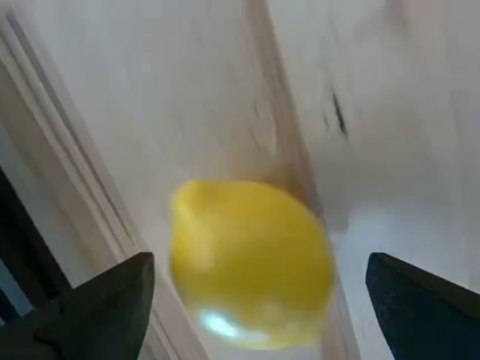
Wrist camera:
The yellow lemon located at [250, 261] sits 14 mm from the gripper's fingertips.
